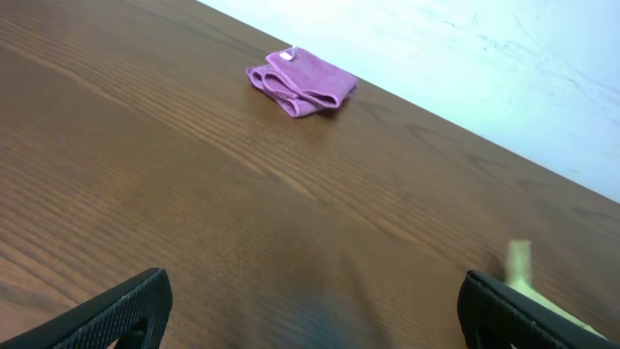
| the spot at pixel (426, 155) camera range | 0.474 m. |
| greater camera distance (the spot at pixel (65, 37), the spot at pixel (166, 197)) | The spot at pixel (65, 37). |
| depth order the spot at pixel (350, 135) vs the spot at pixel (385, 235) - farther | The spot at pixel (350, 135). |
| estimated depth of the spot at pixel (355, 146) | 0.424 m. |
| the spot at pixel (413, 17) → the spot at pixel (355, 146) length | 0.284 m. |
| sensor-to-spot at pixel (413, 17) distance | 0.539 m. |
| 3D dist the spot at pixel (385, 235) to the spot at pixel (65, 37) | 0.454 m. |
